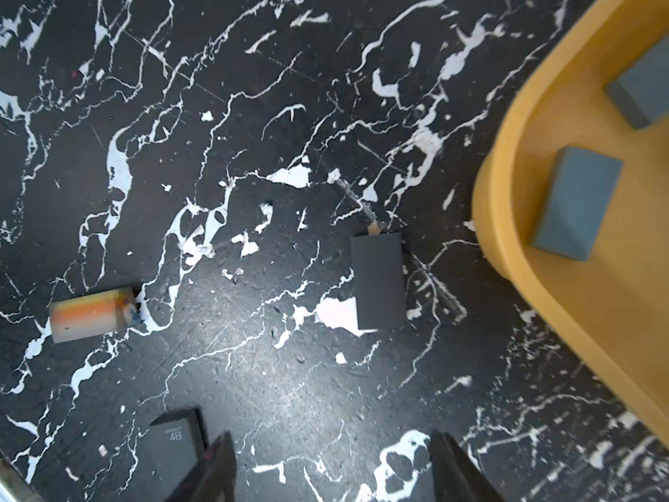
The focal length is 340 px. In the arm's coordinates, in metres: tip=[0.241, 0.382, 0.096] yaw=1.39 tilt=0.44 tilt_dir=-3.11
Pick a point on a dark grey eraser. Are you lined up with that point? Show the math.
Dark grey eraser: at (377, 250)
Spot straight below the gripper: (354, 357)
Offset right in the picture ≈ 0.012 m
Offset up in the picture ≈ 0.053 m
Picture right, in the arm's axes = (cos(yaw), sin(yaw)) = (cos(1.39), sin(1.39)) = (0.180, 0.984)
Picture up, in the arm's axes = (-sin(yaw), cos(yaw)) = (-0.984, 0.180)
Move = offset right * picture right + offset up * picture up = 0.012 * (0.180, 0.984) + 0.053 * (-0.984, 0.180) = (-0.050, 0.021) m
Goal = tip + move = (0.241, 0.382) + (-0.050, 0.021) = (0.191, 0.403) m
Length of the move = sqrt((-0.050)^2 + 0.021^2) = 0.054 m
Lined up (within 0.02 m)? 0.054 >= 0.02, so no
